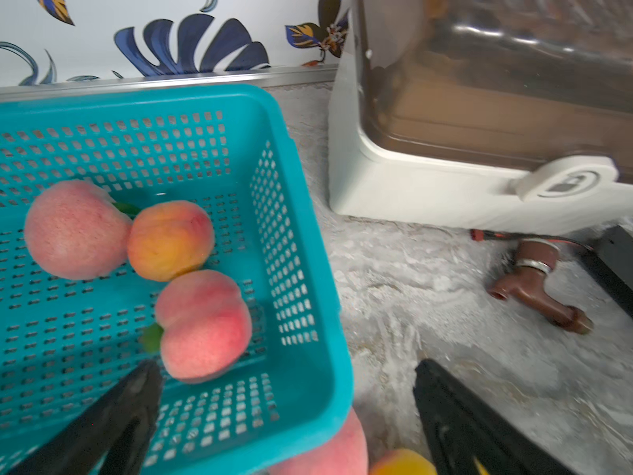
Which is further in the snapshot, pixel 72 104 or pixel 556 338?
pixel 556 338

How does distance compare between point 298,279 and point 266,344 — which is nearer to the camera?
point 298,279

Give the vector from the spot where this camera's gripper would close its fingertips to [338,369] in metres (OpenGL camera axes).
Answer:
(0.022, -0.031, -0.076)

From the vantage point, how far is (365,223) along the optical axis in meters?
0.327

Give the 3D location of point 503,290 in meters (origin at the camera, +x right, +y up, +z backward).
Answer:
(0.207, -0.055, -0.325)

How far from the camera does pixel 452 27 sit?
140mm

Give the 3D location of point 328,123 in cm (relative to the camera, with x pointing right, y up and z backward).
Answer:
(1.4, 14.9, -36.5)

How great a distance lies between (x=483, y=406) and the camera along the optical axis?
7.4 centimetres

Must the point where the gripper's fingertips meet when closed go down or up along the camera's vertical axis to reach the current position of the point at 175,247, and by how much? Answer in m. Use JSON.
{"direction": "up", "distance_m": 0.038}

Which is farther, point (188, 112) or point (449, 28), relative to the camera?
point (188, 112)

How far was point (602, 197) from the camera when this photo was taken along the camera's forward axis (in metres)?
0.249

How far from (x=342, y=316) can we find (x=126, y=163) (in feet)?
0.855

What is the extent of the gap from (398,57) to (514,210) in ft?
0.680

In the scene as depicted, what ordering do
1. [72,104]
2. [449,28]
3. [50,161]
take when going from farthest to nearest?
1. [50,161]
2. [72,104]
3. [449,28]

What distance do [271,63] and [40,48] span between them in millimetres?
292

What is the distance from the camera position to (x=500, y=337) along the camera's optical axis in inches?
12.64

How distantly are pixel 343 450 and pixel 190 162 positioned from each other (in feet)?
0.878

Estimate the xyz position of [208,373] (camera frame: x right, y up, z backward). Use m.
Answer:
(-0.080, -0.092, -0.191)

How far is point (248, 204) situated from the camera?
299 millimetres

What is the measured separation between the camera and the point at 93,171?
232 mm

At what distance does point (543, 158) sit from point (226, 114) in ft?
0.828

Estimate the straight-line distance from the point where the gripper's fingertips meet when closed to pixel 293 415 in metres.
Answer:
0.098

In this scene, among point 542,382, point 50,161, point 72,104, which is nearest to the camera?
point 72,104

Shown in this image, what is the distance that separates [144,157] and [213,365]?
18.9cm

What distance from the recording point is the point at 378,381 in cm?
27.6

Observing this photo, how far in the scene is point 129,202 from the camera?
269 millimetres

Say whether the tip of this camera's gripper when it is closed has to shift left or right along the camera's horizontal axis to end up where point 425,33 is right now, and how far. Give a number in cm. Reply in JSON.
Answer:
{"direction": "right", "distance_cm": 6.9}
